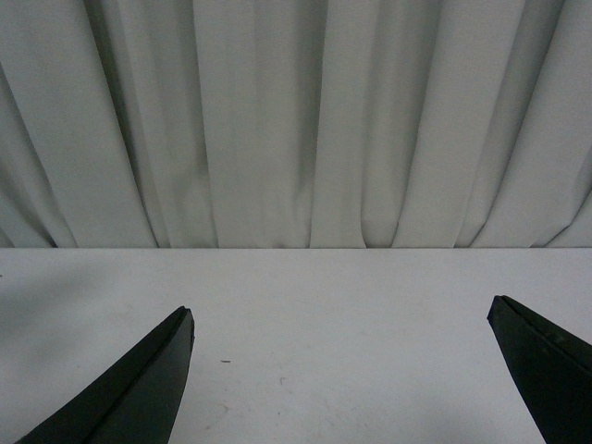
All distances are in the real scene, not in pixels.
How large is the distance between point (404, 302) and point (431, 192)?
14.7cm

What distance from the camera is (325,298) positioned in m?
0.469

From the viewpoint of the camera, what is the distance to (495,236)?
538 mm

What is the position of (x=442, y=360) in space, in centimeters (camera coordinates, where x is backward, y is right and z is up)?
(-38.4, 15.3, -14.1)

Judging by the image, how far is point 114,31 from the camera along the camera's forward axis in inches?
15.53

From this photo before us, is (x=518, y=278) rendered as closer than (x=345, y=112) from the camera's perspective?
No

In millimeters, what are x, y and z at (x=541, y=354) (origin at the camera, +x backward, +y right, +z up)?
(-80, 54, -28)

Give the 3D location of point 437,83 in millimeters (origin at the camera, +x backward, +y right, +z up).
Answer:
(-401, 155, 156)

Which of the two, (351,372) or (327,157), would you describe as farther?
(327,157)

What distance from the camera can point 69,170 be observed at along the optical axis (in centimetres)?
47.5

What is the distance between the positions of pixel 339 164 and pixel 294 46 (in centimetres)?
14.5

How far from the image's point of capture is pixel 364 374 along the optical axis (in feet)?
1.216

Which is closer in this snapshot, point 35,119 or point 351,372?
point 351,372

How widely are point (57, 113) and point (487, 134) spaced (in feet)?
1.680

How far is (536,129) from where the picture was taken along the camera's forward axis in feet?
1.406

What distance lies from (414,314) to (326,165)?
21.2 cm

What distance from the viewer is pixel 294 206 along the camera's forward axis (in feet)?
1.689

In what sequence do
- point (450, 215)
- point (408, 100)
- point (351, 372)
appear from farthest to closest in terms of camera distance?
point (450, 215), point (408, 100), point (351, 372)

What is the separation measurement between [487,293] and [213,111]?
41.1 centimetres

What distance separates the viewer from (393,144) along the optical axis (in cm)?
46.0

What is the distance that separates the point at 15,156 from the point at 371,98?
0.456 m

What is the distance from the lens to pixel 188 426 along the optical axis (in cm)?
32.4

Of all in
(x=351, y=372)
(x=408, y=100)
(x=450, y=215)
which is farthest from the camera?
(x=450, y=215)
